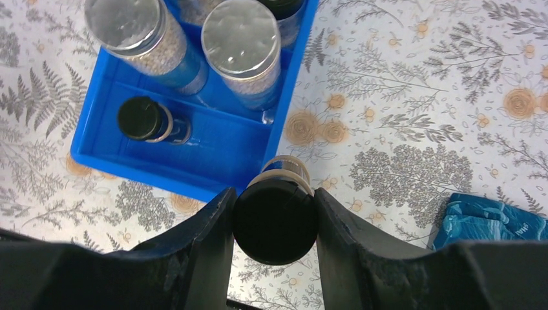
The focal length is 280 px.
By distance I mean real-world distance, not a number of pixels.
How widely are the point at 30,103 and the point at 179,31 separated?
269mm

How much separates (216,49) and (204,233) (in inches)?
6.20

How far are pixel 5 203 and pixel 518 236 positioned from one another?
65.2cm

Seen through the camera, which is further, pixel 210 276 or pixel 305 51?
pixel 305 51

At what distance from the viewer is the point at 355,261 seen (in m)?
0.067

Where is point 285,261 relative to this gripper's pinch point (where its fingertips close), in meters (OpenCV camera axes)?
(0.005, 0.029, -0.021)

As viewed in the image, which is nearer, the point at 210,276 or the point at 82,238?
the point at 210,276

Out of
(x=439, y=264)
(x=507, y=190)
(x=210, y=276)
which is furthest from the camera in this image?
(x=507, y=190)

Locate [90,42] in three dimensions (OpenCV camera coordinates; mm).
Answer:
(-246, -153, 365)

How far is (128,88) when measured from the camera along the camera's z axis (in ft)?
1.044

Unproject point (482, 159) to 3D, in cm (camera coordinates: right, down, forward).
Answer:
(26.2, 0.1, 35.2)

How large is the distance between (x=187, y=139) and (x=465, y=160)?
1.156 ft

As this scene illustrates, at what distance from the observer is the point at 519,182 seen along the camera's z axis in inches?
13.80

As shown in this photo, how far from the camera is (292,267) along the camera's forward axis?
0.353m

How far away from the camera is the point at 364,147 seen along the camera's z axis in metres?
0.355

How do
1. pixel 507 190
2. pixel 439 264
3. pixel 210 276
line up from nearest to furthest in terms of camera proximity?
1. pixel 439 264
2. pixel 210 276
3. pixel 507 190

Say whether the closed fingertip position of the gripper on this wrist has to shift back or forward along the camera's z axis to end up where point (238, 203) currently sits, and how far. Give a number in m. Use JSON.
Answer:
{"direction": "back", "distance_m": 0.024}

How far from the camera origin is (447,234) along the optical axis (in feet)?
1.056

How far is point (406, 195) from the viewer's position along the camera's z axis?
353 mm

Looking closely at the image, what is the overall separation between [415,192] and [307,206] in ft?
0.922

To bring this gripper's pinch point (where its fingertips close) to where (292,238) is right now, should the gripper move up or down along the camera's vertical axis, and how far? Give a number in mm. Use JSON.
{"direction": "down", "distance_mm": 18}

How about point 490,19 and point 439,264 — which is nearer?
point 439,264

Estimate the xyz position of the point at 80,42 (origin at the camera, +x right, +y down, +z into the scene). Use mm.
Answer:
(-259, -153, 365)

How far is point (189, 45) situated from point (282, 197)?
21.9 centimetres

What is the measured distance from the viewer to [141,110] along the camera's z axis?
0.818 ft

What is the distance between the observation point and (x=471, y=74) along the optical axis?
0.355 m

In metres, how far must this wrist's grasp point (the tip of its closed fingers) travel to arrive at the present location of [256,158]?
0.206
